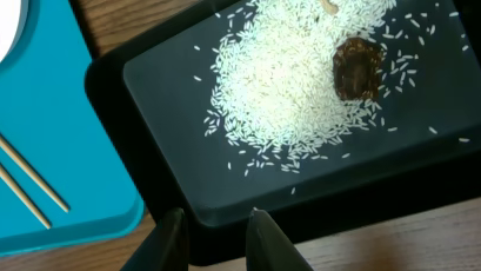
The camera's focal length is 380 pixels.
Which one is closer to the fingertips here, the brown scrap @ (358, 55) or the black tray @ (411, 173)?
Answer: The brown scrap
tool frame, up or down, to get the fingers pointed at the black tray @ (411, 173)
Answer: Down
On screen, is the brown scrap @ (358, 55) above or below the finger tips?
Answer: Above
